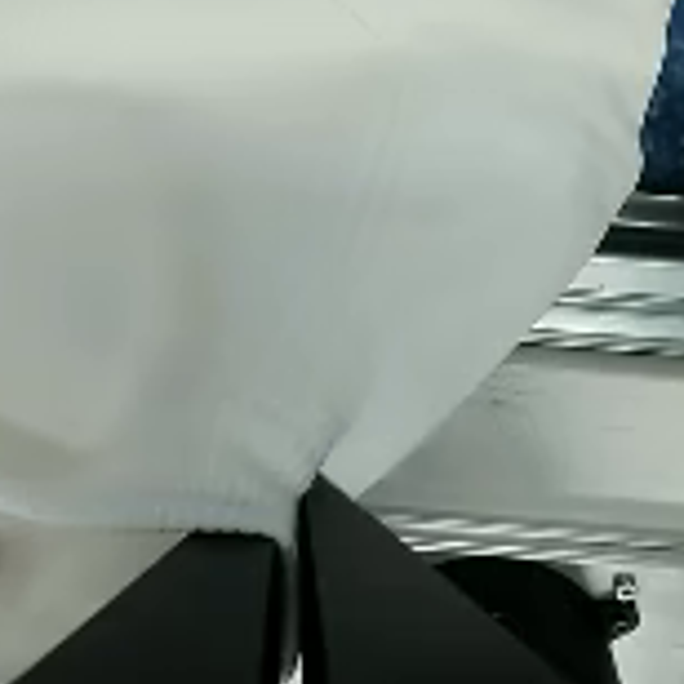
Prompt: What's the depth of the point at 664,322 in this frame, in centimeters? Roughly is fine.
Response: 40

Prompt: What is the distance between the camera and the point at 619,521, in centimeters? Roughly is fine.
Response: 44

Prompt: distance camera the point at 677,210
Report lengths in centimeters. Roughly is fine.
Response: 38

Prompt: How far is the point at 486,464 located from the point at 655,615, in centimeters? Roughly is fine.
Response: 11

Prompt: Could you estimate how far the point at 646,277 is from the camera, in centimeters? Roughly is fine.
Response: 39

